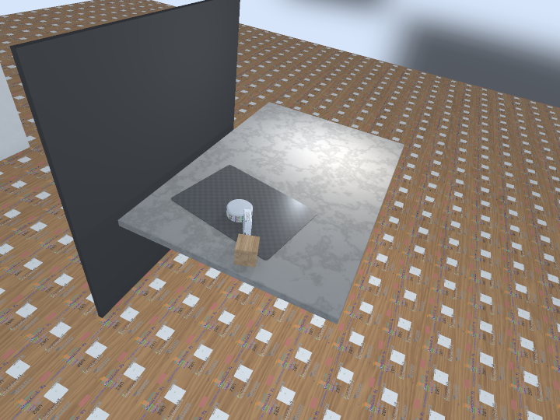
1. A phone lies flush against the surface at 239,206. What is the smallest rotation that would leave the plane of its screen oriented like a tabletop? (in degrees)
0
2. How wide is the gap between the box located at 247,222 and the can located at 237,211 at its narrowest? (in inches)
0.9
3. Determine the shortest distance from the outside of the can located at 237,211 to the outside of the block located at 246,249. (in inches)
4.4
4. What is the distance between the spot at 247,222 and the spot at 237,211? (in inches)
4.4
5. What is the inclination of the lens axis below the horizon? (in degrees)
40
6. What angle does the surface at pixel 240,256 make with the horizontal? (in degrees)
90
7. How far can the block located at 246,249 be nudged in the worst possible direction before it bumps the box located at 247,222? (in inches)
1.4
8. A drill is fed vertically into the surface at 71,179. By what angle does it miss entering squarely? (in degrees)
90
